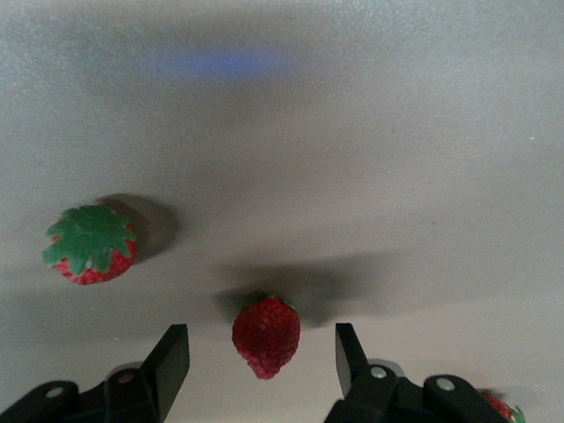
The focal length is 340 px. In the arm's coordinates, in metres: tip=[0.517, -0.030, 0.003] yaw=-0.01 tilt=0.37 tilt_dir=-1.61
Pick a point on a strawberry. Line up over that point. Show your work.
Strawberry: pixel (265, 337)
Spot straight below the gripper: (261, 337)
Gap right in the image ≈ 0.003 m
Gap up in the image ≈ 0.013 m
Image right, in the arm's axes = (cos(yaw), sin(yaw)) = (cos(-0.01), sin(-0.01)) = (1.000, -0.010)
Image up, in the arm's axes = (-sin(yaw), cos(yaw)) = (0.010, 1.000)
Move = gap right * image right + gap up * image up = 0.003 * (1.000, -0.010) + 0.013 * (0.010, 1.000) = (0.003, 0.013) m
Target = tip + move = (0.517, -0.030) + (0.003, 0.013) = (0.520, -0.017) m
Length of the move = sqrt(0.003^2 + 0.013^2) = 0.013 m
Already lined up (within 0.02 m)? 0.013 < 0.02, so yes
